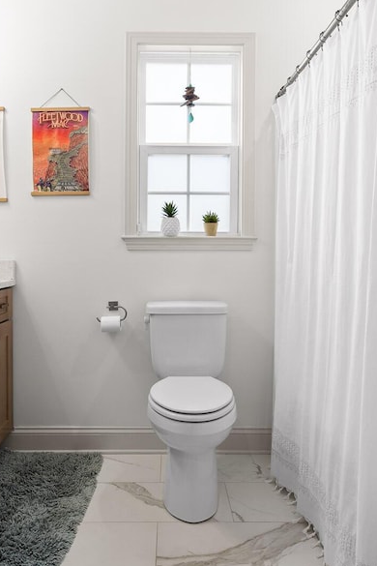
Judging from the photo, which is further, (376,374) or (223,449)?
(223,449)

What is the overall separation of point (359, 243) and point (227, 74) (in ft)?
5.12

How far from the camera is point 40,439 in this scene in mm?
2435

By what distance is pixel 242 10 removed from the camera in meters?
2.42

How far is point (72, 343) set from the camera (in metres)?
2.44

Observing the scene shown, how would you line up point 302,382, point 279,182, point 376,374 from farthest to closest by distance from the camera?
point 279,182 > point 302,382 > point 376,374

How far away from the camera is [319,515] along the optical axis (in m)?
1.70

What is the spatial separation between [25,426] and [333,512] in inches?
61.8

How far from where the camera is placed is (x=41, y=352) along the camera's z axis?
2.43m

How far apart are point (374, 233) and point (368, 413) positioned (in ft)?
1.47

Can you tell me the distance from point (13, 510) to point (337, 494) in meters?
1.19

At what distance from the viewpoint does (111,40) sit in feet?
7.85

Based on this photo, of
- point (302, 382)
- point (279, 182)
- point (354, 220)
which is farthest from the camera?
point (279, 182)

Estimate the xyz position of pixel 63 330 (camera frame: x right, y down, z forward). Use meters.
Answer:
(-0.63, 0.24, 2.43)

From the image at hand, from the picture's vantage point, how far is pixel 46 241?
7.93 feet

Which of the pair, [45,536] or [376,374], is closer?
[376,374]

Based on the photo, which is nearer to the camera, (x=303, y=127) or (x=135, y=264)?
(x=303, y=127)

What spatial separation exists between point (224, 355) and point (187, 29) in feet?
5.29

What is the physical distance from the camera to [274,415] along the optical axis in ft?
7.42

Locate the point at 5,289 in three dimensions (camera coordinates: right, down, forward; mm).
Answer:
(-887, 32, 2321)

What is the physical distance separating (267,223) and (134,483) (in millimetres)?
1381

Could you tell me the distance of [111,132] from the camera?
7.92 feet

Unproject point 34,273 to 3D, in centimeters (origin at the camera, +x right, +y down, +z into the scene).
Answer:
(-78, -5, 242)
